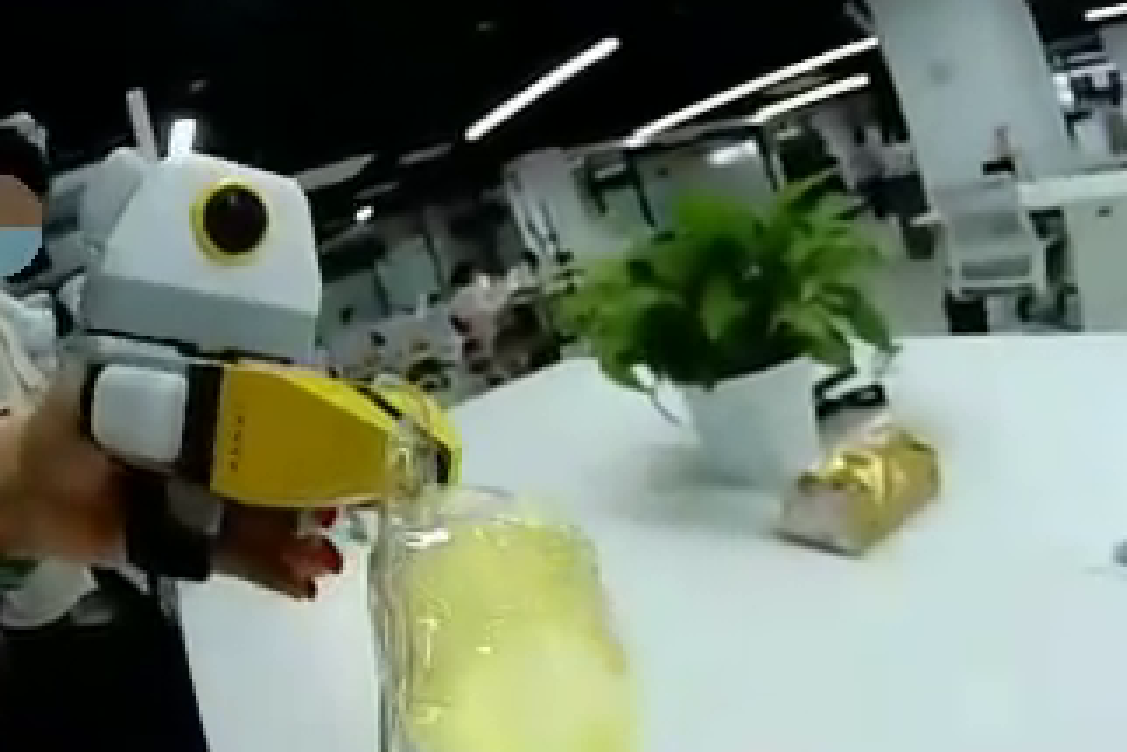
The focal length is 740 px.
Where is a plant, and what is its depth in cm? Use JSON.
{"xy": [747, 288], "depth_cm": 71.0}
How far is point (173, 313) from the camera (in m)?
0.206
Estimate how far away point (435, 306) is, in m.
5.521
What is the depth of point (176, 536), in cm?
22.3
